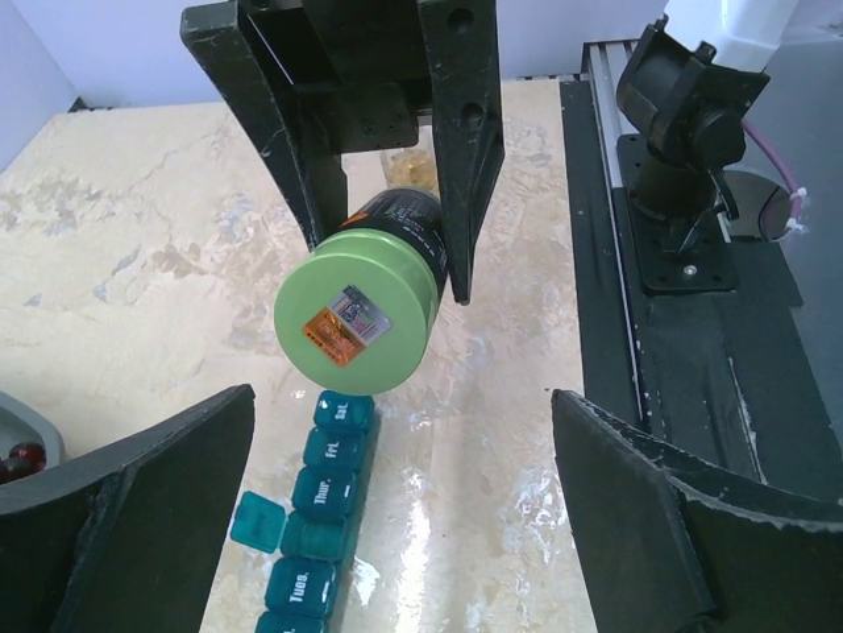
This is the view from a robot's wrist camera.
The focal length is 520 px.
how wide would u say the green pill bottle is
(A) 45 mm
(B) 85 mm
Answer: (A) 45 mm
